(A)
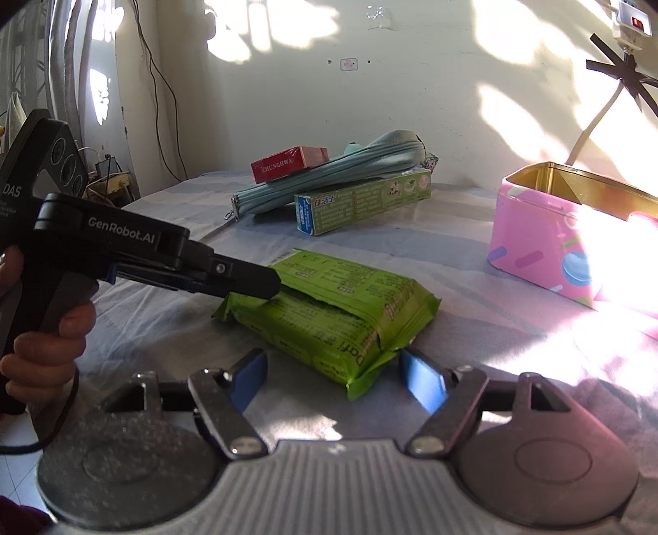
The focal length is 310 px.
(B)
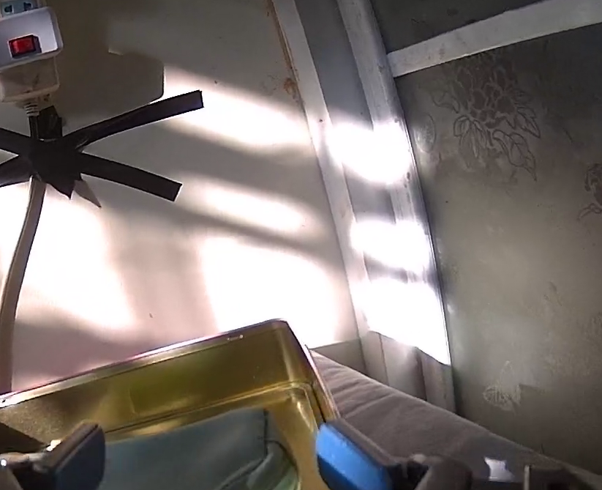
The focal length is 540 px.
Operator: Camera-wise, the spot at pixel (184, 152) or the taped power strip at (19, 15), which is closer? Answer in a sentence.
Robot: Comparing the spot at pixel (184, 152) with the taped power strip at (19, 15), the nearer to the camera is the taped power strip at (19, 15).
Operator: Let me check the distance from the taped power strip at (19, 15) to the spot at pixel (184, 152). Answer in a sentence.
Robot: Measured in 3D, the distance from the taped power strip at (19, 15) to the spot at pixel (184, 152) is 20 cm.
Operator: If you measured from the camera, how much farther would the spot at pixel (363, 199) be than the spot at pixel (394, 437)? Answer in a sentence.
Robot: From the viewpoint, the spot at pixel (363, 199) is farther than the spot at pixel (394, 437) by approximately 20 cm.
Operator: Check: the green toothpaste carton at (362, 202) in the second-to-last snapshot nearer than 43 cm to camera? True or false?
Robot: True.
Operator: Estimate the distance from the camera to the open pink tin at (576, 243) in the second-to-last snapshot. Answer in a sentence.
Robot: The range from the camera to the open pink tin at (576, 243) in the second-to-last snapshot is 17 cm.
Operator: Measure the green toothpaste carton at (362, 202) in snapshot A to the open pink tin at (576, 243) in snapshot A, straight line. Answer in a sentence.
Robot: In the real scene, the green toothpaste carton at (362, 202) in snapshot A and the open pink tin at (576, 243) in snapshot A are separated by 22 cm, point to point.
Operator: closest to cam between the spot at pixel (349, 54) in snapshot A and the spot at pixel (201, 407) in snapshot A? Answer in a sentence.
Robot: Comparing how far the spot at pixel (349, 54) in snapshot A and the spot at pixel (201, 407) in snapshot A are from the camera, the nearer is the spot at pixel (201, 407) in snapshot A.
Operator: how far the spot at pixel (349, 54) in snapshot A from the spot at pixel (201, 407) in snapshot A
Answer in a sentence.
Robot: The spot at pixel (349, 54) in snapshot A and the spot at pixel (201, 407) in snapshot A sit about 57 cm from each other.
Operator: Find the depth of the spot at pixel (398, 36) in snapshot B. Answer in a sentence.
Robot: Measured from the camera, the spot at pixel (398, 36) in snapshot B is 47 cm away.
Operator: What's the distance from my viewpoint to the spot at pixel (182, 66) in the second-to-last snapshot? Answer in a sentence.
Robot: The spot at pixel (182, 66) in the second-to-last snapshot lies at roughly 58 cm from the camera.
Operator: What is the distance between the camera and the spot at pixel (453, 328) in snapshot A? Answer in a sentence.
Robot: The distance from the camera to the spot at pixel (453, 328) in snapshot A comes out to 18 cm.
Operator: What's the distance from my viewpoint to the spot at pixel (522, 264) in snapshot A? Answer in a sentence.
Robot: The spot at pixel (522, 264) in snapshot A lies at roughly 21 cm from the camera.
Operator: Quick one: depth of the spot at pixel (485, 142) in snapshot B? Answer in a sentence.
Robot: The spot at pixel (485, 142) in snapshot B lies at roughly 42 cm from the camera.
